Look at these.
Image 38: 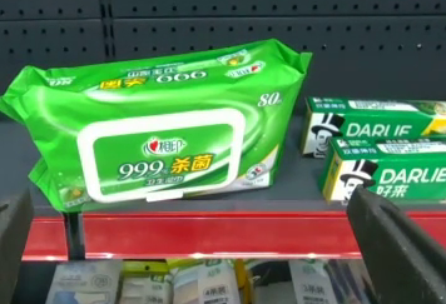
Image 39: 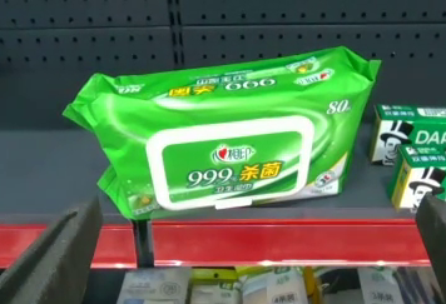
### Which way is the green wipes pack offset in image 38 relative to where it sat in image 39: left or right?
left

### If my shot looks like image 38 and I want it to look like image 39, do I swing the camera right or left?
left

